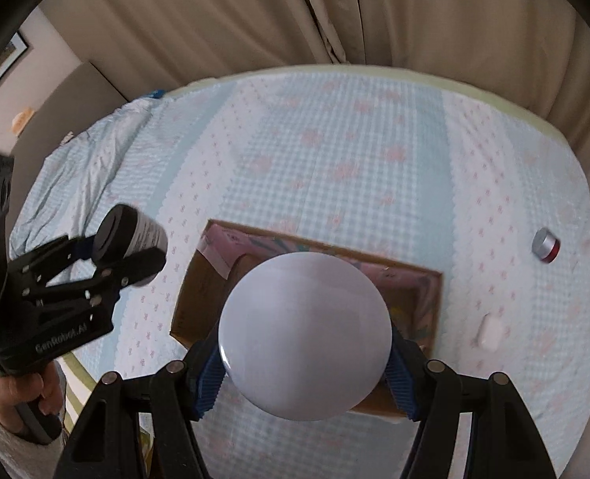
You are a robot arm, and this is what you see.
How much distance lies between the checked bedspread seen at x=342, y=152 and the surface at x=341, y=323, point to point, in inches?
Approx. 15.9 inches
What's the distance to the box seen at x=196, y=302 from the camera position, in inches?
Approx. 12.5 inches
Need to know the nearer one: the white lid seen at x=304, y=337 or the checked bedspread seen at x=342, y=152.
The white lid
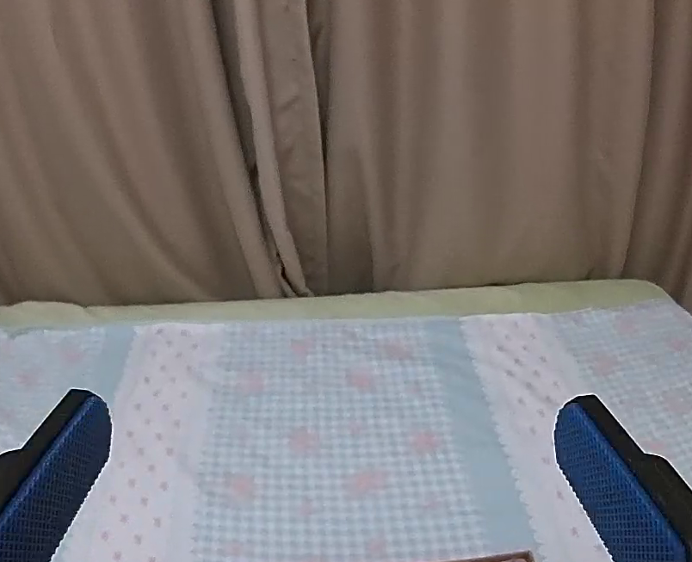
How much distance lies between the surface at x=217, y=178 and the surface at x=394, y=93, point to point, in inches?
Approx. 13.7 inches
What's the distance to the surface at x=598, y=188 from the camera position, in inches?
Approx. 39.4 inches
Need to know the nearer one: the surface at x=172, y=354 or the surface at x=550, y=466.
The surface at x=550, y=466
